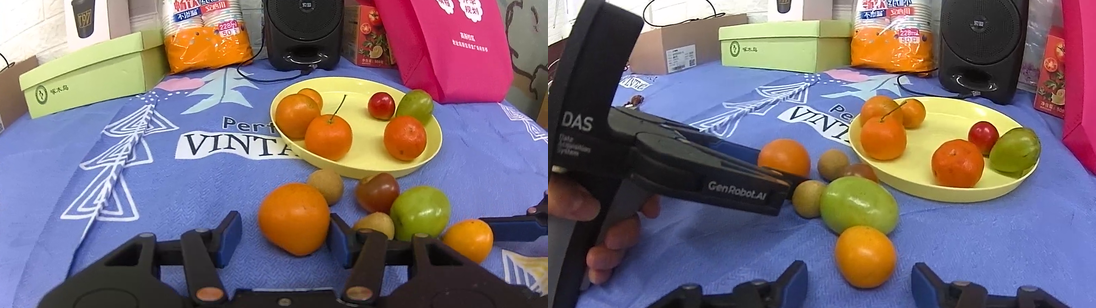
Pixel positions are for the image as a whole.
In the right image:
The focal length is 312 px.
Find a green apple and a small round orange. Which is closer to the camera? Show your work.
Green apple: at (859, 205), depth: about 17.9 cm
Small round orange: at (864, 256), depth: about 14.9 cm
Depths: 14.9 < 17.9
Closer: small round orange
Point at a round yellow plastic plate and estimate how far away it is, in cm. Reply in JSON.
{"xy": [942, 191], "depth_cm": 22.1}
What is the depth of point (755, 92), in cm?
41.5
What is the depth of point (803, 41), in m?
0.477
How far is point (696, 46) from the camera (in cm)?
62.2
